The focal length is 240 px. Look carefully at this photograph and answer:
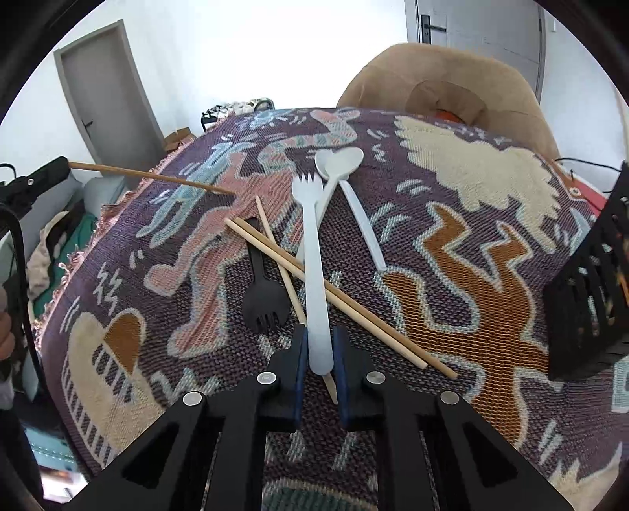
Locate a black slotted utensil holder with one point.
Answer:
(590, 295)

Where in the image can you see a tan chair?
[451, 79]

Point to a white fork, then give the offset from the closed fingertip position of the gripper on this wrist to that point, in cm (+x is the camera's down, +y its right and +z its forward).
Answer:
[312, 256], offset (-4.6, -0.5, 2.7)

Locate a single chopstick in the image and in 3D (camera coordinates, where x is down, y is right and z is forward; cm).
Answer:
(279, 263), at (-0.5, -2.7, 16.7)

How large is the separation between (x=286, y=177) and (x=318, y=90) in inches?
64.37

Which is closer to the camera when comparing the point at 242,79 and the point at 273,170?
the point at 273,170

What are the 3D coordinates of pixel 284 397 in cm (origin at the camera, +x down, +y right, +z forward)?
(4.2, -1.1, 7.1)

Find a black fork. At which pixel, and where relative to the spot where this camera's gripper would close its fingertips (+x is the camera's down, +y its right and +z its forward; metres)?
(263, 303), offset (-0.015, -0.036, 0.024)

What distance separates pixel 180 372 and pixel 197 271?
82 millimetres

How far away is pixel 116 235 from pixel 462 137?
0.520m

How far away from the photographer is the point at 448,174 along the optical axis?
220mm

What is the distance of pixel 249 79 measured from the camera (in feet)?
4.626

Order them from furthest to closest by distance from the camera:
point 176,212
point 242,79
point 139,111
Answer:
point 139,111 > point 242,79 > point 176,212

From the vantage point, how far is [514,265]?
14.4 centimetres

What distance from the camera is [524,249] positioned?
15.0 cm

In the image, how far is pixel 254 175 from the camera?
0.844 feet

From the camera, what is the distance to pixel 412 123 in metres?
0.317

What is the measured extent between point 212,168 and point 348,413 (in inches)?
13.00

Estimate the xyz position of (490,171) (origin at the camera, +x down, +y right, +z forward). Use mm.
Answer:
(-120, 208, 220)

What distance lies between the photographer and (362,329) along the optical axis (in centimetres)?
13.6

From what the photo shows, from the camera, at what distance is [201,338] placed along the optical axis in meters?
0.143

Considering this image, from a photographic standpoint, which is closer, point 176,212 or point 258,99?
point 176,212
